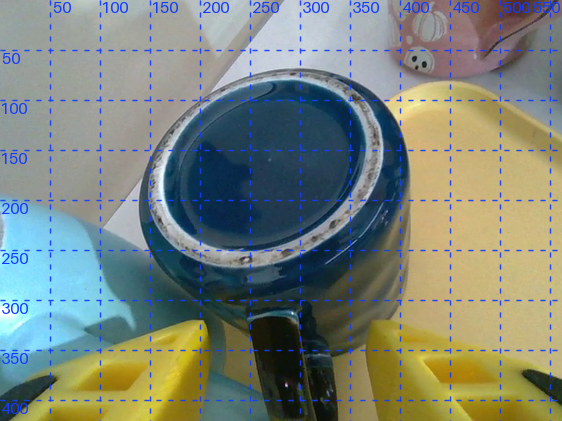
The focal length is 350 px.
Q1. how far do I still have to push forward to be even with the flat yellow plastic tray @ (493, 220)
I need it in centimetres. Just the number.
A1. 7.3

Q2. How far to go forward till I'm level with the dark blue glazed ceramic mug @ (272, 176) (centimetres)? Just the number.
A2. 2.6

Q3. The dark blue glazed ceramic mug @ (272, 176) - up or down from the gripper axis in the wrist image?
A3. up

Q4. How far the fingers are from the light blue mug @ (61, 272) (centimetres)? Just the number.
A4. 6.1

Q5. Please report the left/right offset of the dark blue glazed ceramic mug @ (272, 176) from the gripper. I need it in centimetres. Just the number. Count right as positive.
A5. -0.4

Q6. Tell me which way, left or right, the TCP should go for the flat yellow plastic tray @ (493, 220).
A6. right

